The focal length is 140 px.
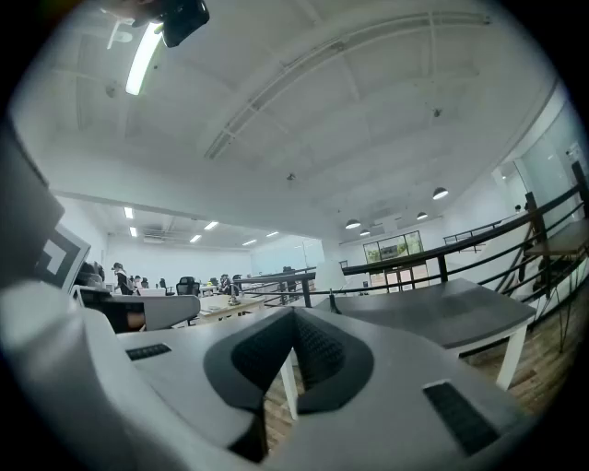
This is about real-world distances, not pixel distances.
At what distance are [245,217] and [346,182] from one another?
328.0 cm

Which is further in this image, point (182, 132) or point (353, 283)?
point (353, 283)

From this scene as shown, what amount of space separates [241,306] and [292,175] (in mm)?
2372

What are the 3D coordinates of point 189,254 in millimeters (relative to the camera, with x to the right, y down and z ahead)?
(-5118, 954, 5821)

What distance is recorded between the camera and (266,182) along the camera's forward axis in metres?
3.480

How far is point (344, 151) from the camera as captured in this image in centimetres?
299.3

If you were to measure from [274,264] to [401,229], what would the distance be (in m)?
6.620

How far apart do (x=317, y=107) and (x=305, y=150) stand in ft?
3.363

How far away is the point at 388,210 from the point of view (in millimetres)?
6175

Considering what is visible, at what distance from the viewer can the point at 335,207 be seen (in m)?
5.521

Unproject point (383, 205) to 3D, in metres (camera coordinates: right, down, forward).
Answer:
(4.057, -1.376, 5.612)

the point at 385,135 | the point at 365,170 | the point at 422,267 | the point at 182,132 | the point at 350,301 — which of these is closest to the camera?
the point at 350,301

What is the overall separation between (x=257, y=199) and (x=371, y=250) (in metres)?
5.956

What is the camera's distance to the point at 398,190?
4.582m

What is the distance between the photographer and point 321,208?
18.112 feet

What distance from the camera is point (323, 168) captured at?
11.454 feet

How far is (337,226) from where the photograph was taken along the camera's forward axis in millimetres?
6915

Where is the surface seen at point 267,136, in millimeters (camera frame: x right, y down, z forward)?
(-520, -1920, 2348)

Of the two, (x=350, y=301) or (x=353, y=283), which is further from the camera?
(x=353, y=283)

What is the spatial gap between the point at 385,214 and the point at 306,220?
166.56 inches

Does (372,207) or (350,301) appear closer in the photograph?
(350,301)

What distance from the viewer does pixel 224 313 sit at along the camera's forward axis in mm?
1219

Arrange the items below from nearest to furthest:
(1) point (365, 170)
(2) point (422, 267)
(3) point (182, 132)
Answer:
(3) point (182, 132) → (1) point (365, 170) → (2) point (422, 267)
